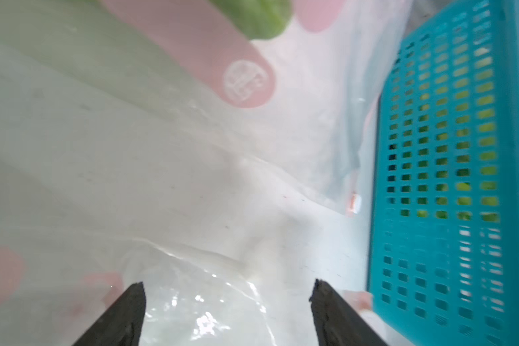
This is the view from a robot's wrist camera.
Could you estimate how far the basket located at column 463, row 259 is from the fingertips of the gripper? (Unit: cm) 18.1 cm
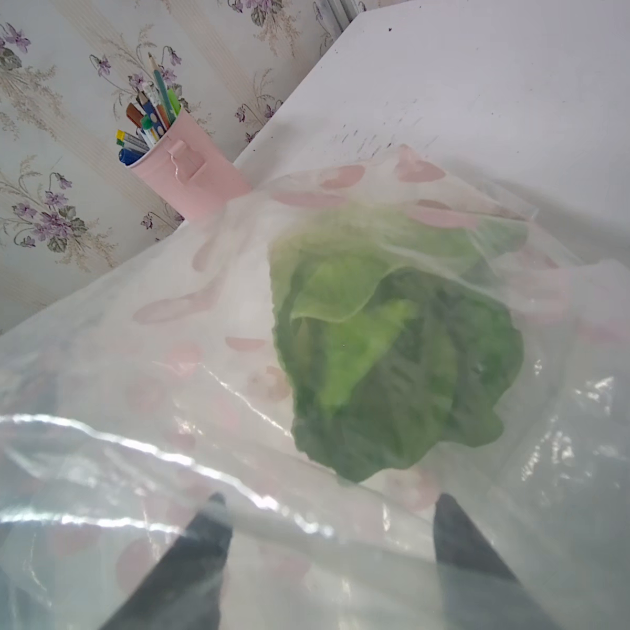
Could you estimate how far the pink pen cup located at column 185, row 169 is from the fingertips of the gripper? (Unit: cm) 38.9 cm
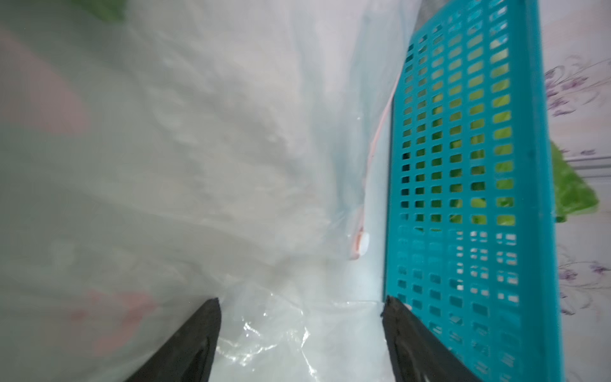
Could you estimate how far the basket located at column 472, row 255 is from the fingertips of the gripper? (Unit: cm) 11.9 cm
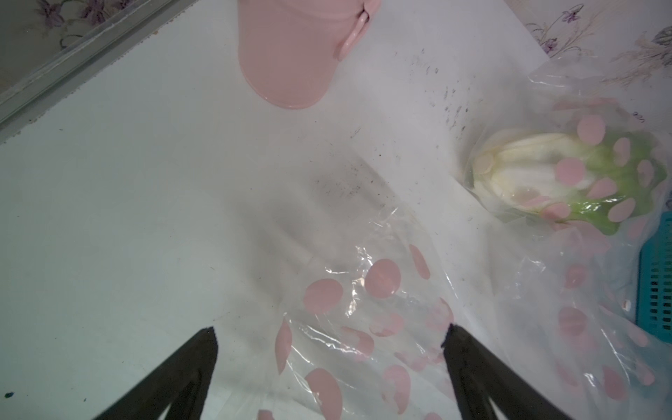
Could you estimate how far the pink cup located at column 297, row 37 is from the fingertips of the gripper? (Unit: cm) 16.5 cm
